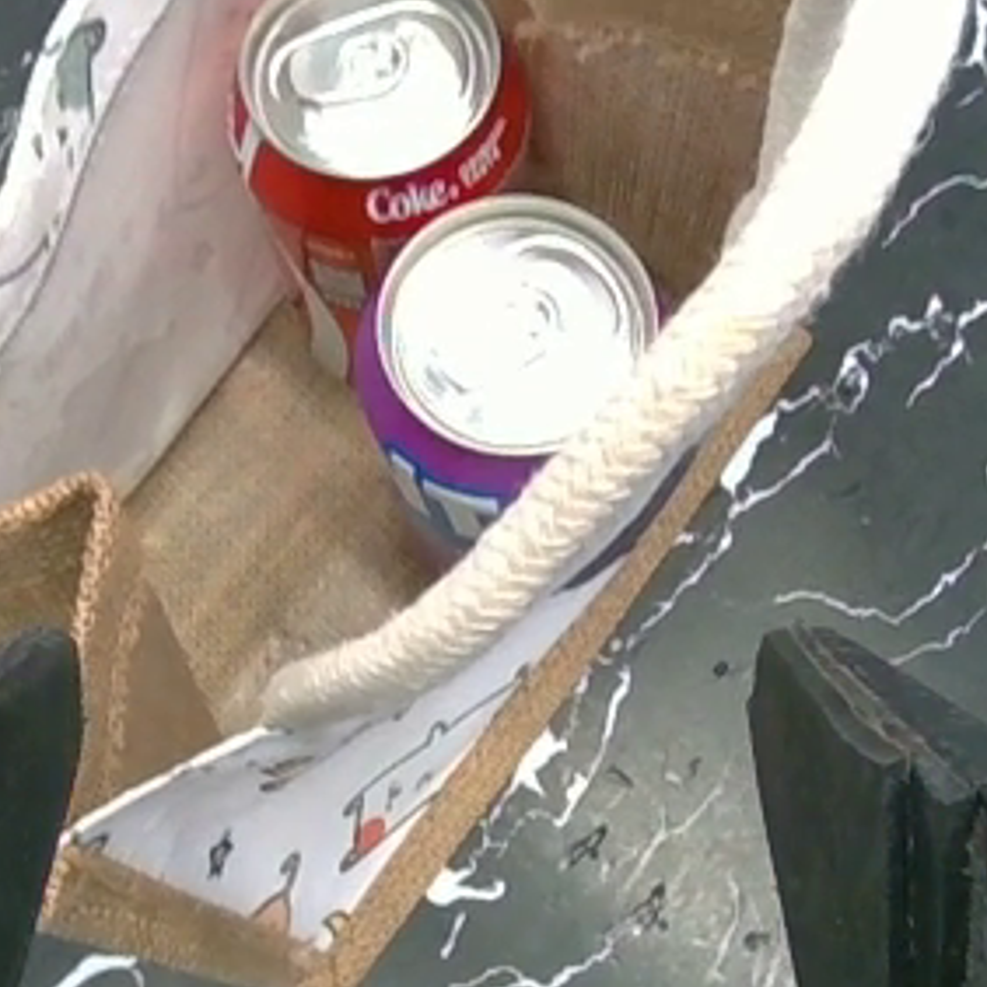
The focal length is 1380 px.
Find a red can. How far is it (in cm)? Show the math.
Location: (376, 96)
Opposite edges: (242, 46), (441, 212)
Size in pixels = √((441 - 242)² + (212 - 46)²) = 259 px
Real size ≈ 5.5 cm
Distance = focal length · real size / size in pixels = 1380 · 5.5 / 259 = 29.3 cm
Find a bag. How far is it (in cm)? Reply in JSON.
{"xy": [106, 446], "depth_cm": 32.6}
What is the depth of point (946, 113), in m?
0.41
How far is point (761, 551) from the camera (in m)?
0.37
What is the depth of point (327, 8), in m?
0.29
